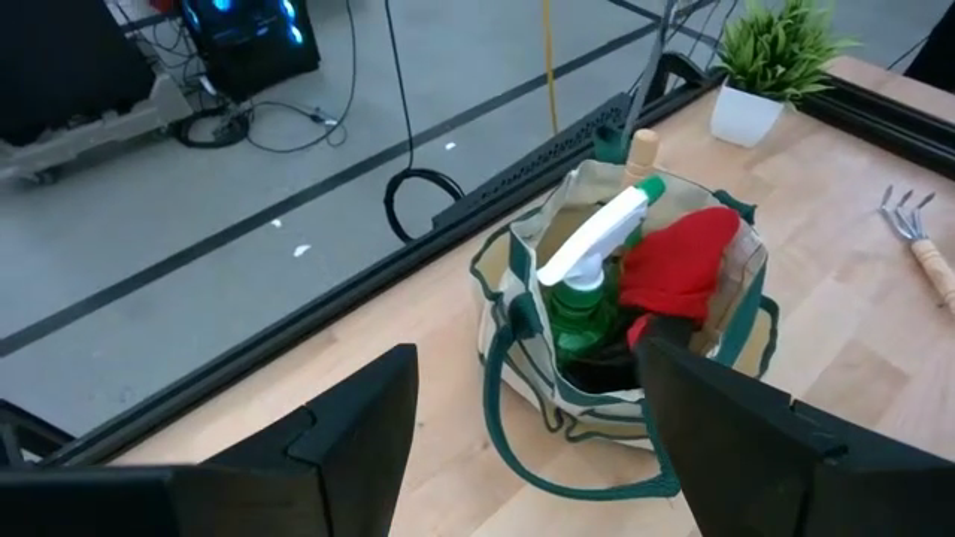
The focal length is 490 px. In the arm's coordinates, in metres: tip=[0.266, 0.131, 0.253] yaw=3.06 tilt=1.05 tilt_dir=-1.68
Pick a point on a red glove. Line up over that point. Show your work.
Red glove: at (679, 269)
Going straight down, the gripper lands: below the picture
Error right in the picture ≈ 0.114 m
Error up in the picture ≈ 0.135 m
Picture right, in the arm's axes = (cos(yaw), sin(yaw)) = (cos(3.06), sin(3.06)) = (-0.997, 0.082)
Picture up, in the arm's axes = (-sin(yaw), cos(yaw)) = (-0.082, -0.997)
Move = error right × picture right + error up × picture up = 0.114 × (-0.997, 0.082) + 0.135 × (-0.082, -0.997) = (-0.125, -0.125) m
Target = tip + move = (0.266, 0.131) + (-0.125, -0.125) = (0.141, 0.006) m
Distance to move = √((-0.125)² + (-0.125)²) = 0.177 m
Lined up already (within 0.02 m)? 0.177 ≥ 0.02, so no
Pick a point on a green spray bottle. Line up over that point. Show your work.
Green spray bottle: at (588, 276)
Going straight down, the gripper lands: below the picture
Error right in the picture ≈ 0.059 m
Error up in the picture ≈ 0.133 m
Picture right, in the arm's axes = (cos(yaw), sin(yaw)) = (cos(3.06), sin(3.06)) = (-0.997, 0.082)
Picture up, in the arm's axes = (-sin(yaw), cos(yaw)) = (-0.082, -0.997)
Move = error right × picture right + error up × picture up = 0.059 × (-0.997, 0.082) + 0.133 × (-0.082, -0.997) = (-0.070, -0.128) m
Target = tip + move = (0.266, 0.131) + (-0.070, -0.128) = (0.196, 0.003) m
Distance to move = √((-0.070)² + (-0.128)²) = 0.146 m
Lined up already (within 0.02 m)? 0.146 ≥ 0.02, so no
